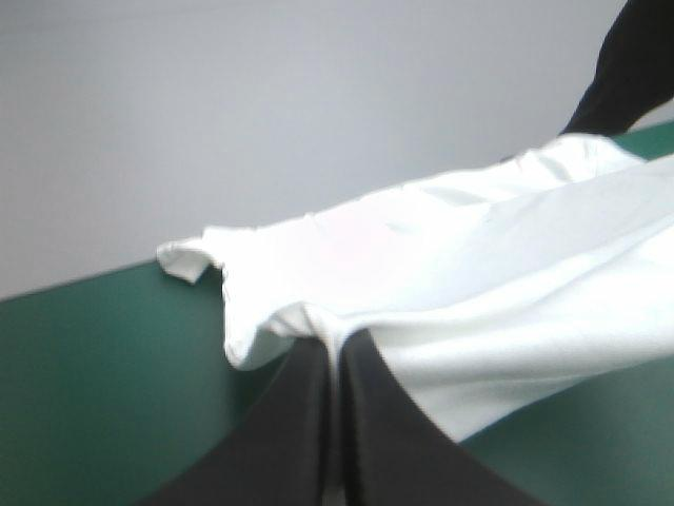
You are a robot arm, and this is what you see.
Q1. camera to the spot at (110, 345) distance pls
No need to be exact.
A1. 418 mm

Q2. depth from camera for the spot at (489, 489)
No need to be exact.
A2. 61 mm

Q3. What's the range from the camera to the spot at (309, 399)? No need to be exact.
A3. 85 mm

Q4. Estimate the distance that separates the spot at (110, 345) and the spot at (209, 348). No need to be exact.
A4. 77 mm

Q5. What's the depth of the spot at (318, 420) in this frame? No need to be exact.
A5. 83 mm

